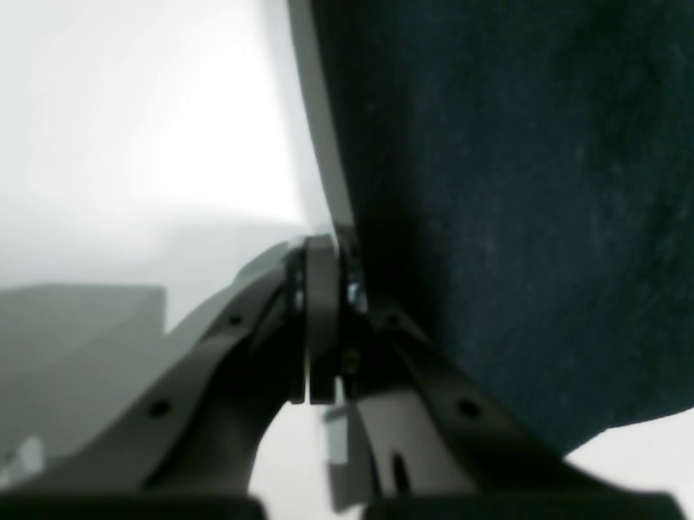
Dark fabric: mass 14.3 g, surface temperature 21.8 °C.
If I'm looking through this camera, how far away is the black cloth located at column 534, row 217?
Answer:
14.2 cm
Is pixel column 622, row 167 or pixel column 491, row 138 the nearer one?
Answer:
pixel column 491, row 138
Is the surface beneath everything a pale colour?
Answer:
Yes, the surface is white.
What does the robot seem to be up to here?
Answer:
It seems to be handling a piece of dark cloth on a white surface.
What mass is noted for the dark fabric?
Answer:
14.3 g
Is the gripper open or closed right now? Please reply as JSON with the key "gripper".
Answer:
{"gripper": "closed"}
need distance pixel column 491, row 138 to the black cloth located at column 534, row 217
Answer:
3.3 cm
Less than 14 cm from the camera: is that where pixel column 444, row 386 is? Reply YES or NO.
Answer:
YES
